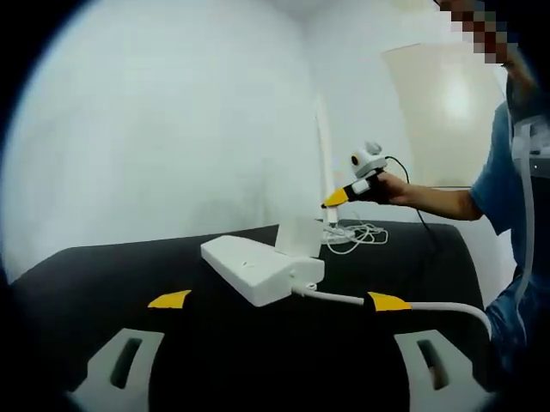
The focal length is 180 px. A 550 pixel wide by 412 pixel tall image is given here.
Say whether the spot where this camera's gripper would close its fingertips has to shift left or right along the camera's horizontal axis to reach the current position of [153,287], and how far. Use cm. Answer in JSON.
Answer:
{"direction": "left", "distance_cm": 16.3}

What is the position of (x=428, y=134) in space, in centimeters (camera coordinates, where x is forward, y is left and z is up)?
(51.1, -60.4, 31.0)

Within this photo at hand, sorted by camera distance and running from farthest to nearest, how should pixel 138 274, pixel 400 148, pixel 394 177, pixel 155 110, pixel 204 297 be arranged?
pixel 400 148 > pixel 155 110 > pixel 394 177 > pixel 138 274 > pixel 204 297

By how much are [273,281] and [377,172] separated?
1.036 feet

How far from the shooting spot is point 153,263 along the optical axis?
0.269 meters

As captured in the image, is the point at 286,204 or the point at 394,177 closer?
the point at 394,177

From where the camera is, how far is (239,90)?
0.635 metres

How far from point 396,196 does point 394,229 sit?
0.212 metres

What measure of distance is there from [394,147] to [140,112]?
0.993m

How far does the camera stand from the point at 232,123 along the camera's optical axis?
24.84 inches

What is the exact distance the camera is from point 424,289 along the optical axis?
139 millimetres

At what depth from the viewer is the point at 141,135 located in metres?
0.426

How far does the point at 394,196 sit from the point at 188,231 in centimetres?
60.5

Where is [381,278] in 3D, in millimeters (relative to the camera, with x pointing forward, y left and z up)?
(198, -132, -89)

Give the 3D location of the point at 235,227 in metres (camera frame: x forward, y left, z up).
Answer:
(0.662, 0.170, -0.064)

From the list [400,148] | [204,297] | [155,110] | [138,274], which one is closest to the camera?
[204,297]

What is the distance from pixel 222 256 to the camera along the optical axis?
243mm

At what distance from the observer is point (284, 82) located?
30.77 inches

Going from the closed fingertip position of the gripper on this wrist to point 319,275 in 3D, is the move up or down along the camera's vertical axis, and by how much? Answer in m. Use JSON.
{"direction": "down", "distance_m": 0.031}

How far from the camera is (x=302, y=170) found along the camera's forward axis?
864 mm

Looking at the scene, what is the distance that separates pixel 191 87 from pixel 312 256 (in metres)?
0.704

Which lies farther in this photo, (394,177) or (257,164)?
(257,164)

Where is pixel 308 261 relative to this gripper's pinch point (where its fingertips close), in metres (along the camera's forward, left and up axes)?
(0.078, -0.034, -0.009)

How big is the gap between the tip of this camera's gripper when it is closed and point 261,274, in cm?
5.6

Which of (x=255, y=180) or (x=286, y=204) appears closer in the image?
(x=255, y=180)

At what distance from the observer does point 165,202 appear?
0.499 metres

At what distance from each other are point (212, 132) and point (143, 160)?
0.874 feet
